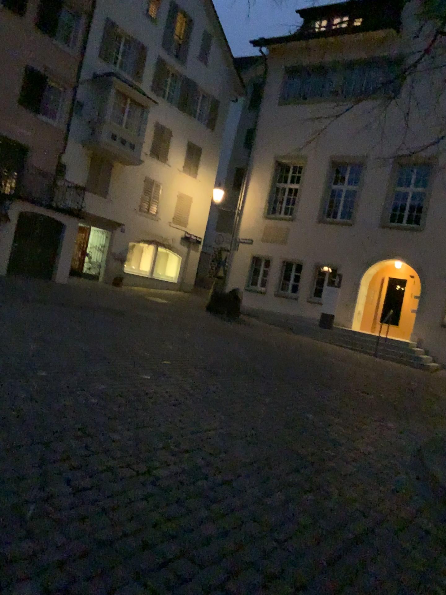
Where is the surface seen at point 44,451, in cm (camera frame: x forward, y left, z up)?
(309, 112, -100)

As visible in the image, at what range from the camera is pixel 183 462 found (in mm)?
3381

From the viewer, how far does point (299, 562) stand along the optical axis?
2.39 m

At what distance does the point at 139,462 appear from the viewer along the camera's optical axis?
3.22m

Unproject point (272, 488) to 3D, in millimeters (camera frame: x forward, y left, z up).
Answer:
(3242, -326, -1295)

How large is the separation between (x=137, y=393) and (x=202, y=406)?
0.66 metres

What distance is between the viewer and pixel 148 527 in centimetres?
242

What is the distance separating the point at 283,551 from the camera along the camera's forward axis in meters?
2.47

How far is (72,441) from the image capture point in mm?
3326

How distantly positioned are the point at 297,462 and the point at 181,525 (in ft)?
5.21

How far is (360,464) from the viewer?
4.15 m

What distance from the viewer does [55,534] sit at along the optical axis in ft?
7.23

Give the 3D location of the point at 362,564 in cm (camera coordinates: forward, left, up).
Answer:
(249, -71, -138)

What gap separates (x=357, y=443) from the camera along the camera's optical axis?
15.8ft
